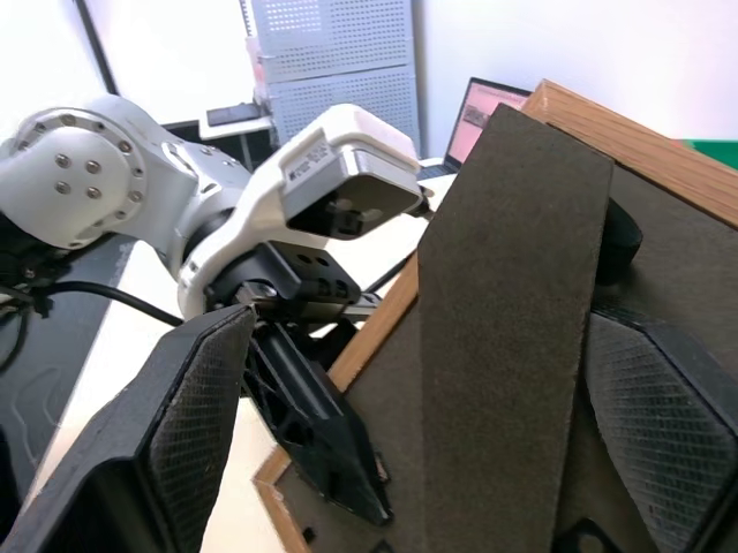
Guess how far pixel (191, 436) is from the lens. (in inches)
2.7 in from the camera.
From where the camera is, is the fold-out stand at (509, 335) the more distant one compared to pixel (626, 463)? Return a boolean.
True
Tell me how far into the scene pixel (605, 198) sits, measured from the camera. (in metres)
About 0.099 m.
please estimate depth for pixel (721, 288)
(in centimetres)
Estimated at 9.6 cm.
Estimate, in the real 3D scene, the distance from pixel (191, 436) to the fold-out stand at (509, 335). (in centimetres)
Approximately 7.0 cm.
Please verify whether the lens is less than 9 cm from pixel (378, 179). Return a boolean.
False
